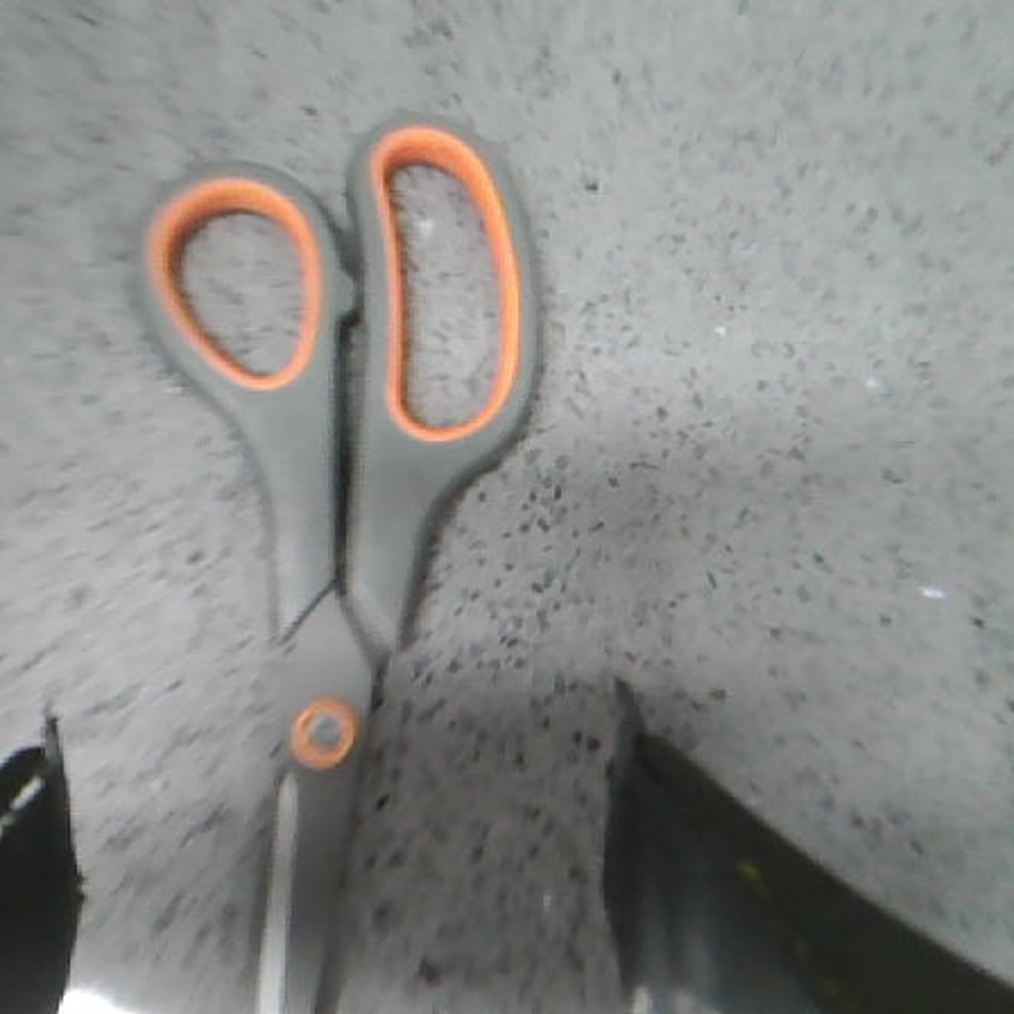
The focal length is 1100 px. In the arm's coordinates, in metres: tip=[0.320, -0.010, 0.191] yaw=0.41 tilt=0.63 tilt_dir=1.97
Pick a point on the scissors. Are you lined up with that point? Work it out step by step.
Scissors: pixel (340, 408)
Where the gripper would land if lowered vertically: (344, 823)
Offset right in the picture ≈ 0.001 m
Offset up in the picture ≈ 0.074 m
Picture right, in the arm's axes = (cos(yaw), sin(yaw)) = (cos(0.41), sin(0.41)) = (0.917, 0.399)
Picture up, in the arm's axes = (-sin(yaw), cos(yaw)) = (-0.399, 0.917)
Move = offset right × picture right + offset up × picture up = 0.001 × (0.917, 0.399) + 0.074 × (-0.399, 0.917) = (-0.029, 0.068) m
Goal = tip + move = (0.320, -0.010) + (-0.029, 0.068) = (0.291, 0.058) m
Length of the move = √((-0.029)² + 0.068²) = 0.074 m
Lined up (within 0.02 m)? 0.074 ≥ 0.02, so no
